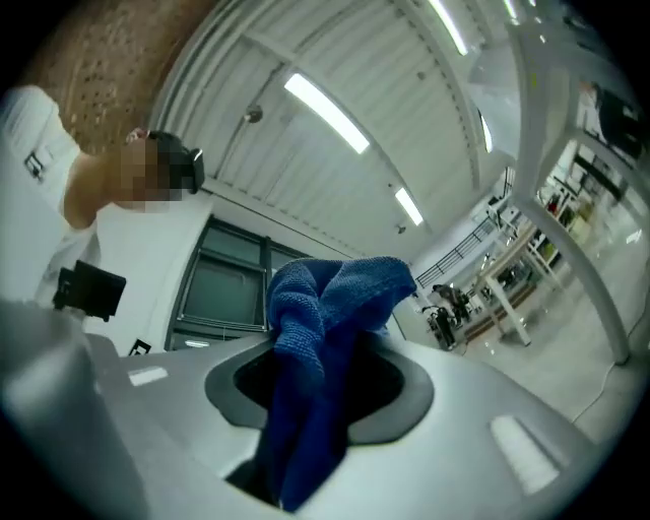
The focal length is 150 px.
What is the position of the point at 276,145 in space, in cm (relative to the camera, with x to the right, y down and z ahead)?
(-56.8, -135.2, 162.3)

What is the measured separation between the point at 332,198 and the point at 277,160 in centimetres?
99.9

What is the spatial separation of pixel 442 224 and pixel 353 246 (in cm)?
262.3

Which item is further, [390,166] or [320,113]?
[390,166]

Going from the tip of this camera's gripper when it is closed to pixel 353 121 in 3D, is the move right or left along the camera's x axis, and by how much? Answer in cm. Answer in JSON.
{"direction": "right", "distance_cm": 37.1}

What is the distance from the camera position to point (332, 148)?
180.7cm

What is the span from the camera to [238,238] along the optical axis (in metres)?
2.049

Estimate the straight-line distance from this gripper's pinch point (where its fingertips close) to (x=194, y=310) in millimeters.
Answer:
1563

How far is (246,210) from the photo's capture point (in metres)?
1.932

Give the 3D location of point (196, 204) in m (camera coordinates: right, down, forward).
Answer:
(-1.415, -0.574, 1.402)

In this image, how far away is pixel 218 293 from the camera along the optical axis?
1363mm

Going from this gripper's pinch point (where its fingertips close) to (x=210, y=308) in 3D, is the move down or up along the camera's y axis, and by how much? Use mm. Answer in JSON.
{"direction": "down", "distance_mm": 436}

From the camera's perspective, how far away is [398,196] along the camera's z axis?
2208 mm

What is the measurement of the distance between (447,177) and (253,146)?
3.515 m

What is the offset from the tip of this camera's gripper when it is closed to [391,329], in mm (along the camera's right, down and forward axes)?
(1335, 1379, 2594)

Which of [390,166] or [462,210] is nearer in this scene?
[390,166]

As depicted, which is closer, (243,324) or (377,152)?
(243,324)

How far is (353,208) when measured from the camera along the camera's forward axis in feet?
8.560

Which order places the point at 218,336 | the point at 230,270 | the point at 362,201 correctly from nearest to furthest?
the point at 218,336, the point at 230,270, the point at 362,201

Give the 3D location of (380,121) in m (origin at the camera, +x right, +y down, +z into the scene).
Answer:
(0.771, -1.817, 1.627)

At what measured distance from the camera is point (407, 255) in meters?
4.202

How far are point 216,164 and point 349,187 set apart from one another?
1904 mm

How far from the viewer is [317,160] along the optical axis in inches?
74.42

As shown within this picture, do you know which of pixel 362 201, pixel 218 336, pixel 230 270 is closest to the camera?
pixel 218 336

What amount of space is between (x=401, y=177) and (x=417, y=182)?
59.4 cm

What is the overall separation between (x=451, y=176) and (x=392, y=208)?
60.58 inches

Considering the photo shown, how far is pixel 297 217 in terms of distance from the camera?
247.5 centimetres
